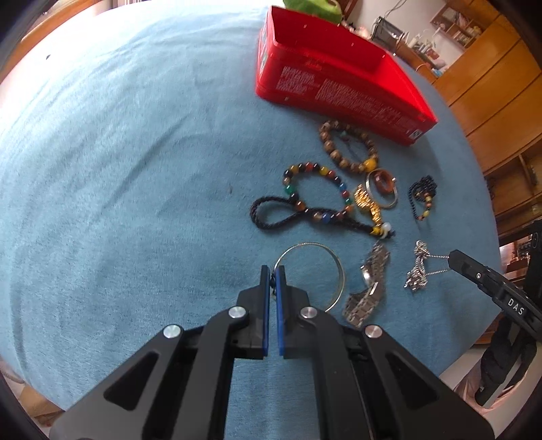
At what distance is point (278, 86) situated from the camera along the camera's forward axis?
17.8 centimetres

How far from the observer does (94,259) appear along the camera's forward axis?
109 millimetres

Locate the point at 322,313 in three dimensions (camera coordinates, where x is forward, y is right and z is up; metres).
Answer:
(0.075, 0.020, -0.036)

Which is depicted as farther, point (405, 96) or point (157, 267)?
point (405, 96)

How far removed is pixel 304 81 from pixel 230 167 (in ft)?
0.382

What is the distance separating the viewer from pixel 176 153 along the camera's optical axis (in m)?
0.150

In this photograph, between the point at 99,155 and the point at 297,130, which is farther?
the point at 297,130

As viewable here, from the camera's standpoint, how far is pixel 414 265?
19.2 cm

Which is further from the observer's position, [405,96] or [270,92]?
[405,96]

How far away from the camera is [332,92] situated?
7.20 inches

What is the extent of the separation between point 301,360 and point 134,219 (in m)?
0.162

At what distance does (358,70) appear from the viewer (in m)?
0.305

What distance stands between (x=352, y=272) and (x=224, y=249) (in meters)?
0.107

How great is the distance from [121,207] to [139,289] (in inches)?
2.43

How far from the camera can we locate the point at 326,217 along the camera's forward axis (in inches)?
6.35

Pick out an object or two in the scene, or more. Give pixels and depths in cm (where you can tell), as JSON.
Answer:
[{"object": "brown bead bracelet", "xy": [349, 145]}, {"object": "thin silver bangle", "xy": [334, 267]}, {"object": "red open box", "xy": [332, 78], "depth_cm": 16.5}, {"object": "silver watch", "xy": [377, 277], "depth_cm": 15.2}, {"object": "gold charm", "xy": [366, 202], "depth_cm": 18.7}, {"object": "multicoloured bead bracelet", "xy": [314, 189]}]

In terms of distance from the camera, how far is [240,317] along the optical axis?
0.074 metres

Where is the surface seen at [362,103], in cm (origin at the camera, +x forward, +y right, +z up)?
(19.1, 10.3, 13.5)
